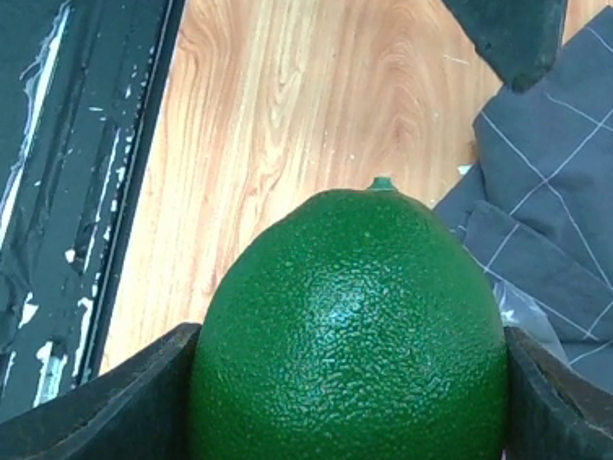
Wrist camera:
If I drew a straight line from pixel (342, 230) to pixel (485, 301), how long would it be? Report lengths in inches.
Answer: Approximately 1.3 inches.
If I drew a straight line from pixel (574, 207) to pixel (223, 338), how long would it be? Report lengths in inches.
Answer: Approximately 14.6 inches.
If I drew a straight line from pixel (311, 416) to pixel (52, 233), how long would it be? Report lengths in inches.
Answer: Approximately 14.3 inches.
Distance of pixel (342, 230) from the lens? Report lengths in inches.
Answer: Approximately 4.8 inches.
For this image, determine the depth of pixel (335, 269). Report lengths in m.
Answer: Approximately 0.115 metres.
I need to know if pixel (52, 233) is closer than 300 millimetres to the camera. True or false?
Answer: False.
